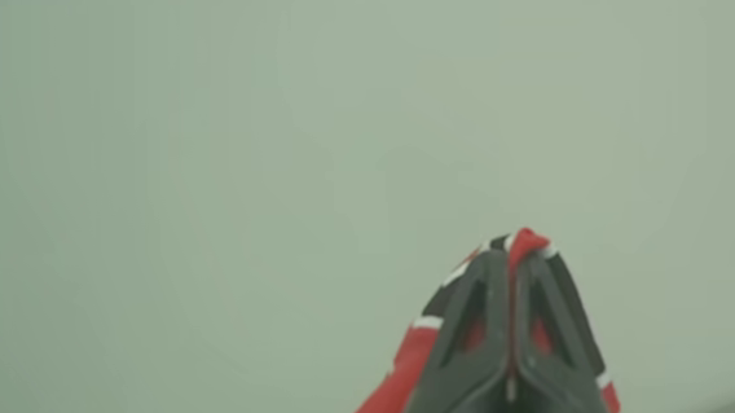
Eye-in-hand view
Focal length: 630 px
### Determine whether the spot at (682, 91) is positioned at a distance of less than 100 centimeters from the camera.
yep

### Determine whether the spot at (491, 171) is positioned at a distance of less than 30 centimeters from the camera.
nope

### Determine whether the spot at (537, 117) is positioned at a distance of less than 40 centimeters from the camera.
nope

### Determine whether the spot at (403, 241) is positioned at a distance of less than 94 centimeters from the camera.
yep

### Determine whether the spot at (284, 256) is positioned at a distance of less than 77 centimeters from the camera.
yep

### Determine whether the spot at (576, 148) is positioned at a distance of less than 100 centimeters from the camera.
yep

